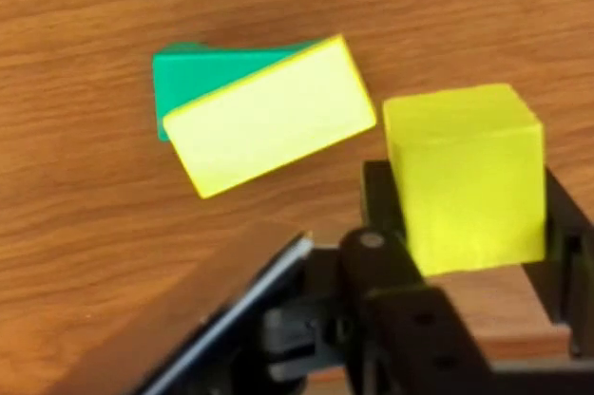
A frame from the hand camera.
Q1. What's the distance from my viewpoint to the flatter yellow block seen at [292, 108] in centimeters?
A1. 18.5

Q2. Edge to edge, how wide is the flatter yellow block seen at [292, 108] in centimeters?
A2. 2.6

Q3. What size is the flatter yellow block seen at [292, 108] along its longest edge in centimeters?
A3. 5.3

